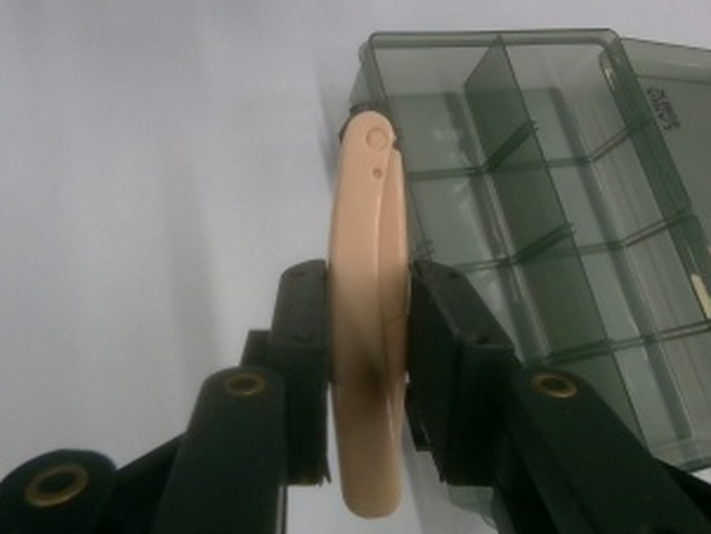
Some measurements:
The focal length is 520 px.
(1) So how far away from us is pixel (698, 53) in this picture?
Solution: Approximately 30.6cm
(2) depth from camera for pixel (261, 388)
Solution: Approximately 6.5cm
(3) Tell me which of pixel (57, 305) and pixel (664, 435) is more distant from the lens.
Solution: Pixel (664, 435)
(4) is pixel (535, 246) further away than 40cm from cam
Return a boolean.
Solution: False
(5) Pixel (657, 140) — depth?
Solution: Approximately 24.6cm
